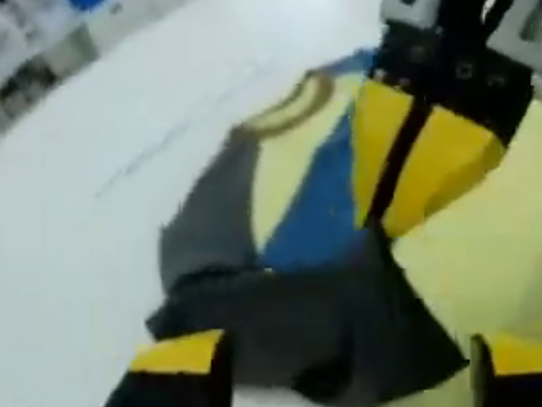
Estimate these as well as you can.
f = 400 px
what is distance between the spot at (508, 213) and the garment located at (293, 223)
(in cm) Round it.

15

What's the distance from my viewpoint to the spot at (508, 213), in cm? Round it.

24

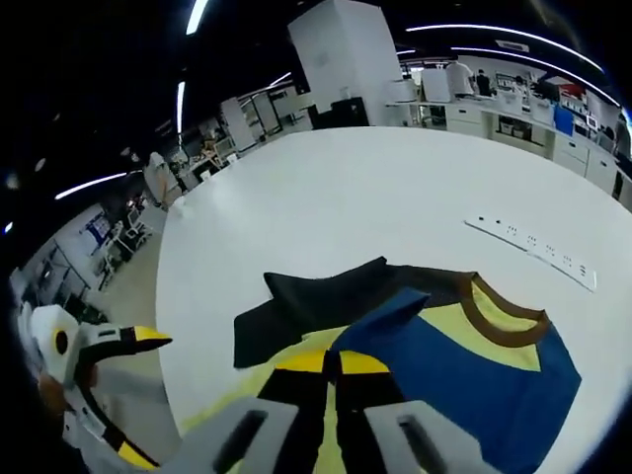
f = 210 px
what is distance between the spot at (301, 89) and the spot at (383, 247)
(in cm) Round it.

334

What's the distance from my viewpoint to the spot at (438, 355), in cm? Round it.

17

